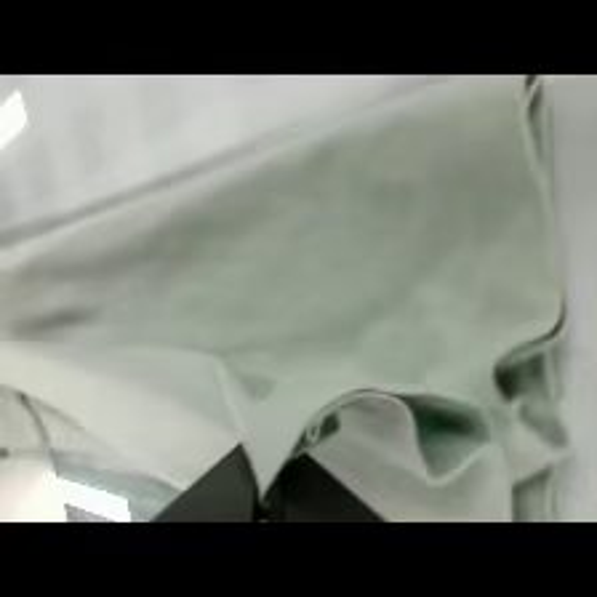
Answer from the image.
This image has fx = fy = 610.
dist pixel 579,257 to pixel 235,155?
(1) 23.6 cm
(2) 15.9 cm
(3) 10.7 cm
(2) 15.9 cm

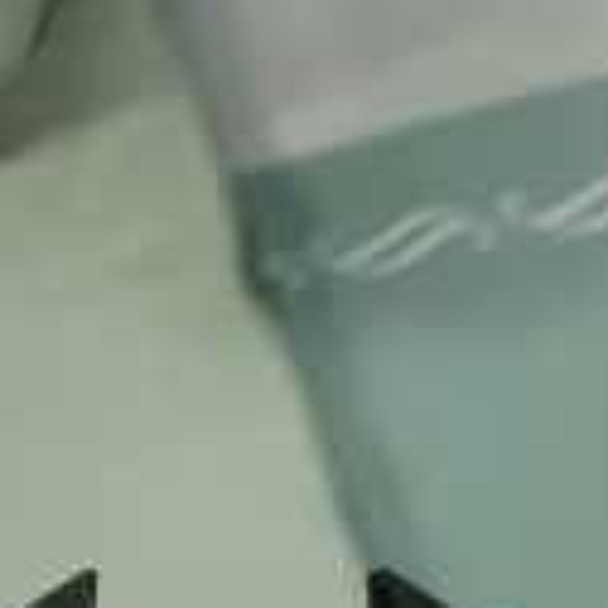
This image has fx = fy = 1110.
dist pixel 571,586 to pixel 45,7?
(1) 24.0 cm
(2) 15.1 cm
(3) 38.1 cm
(2) 15.1 cm

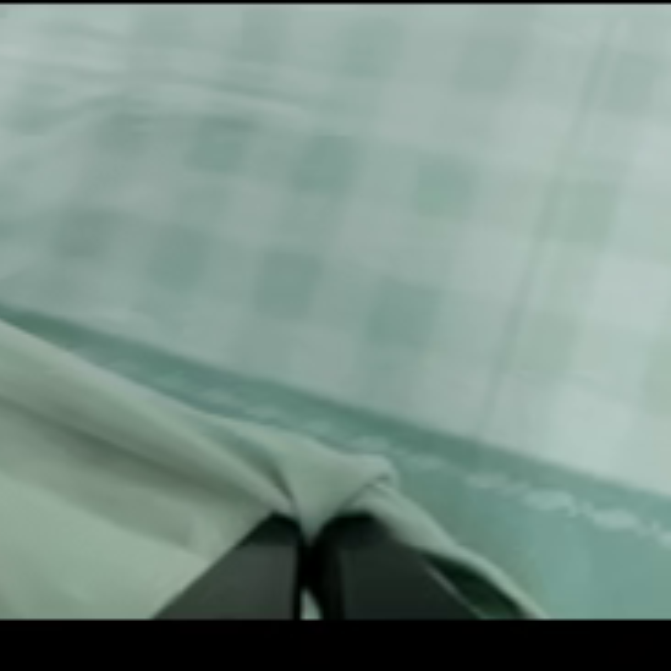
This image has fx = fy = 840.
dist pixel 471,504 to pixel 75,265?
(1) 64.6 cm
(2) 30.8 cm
(2) 30.8 cm

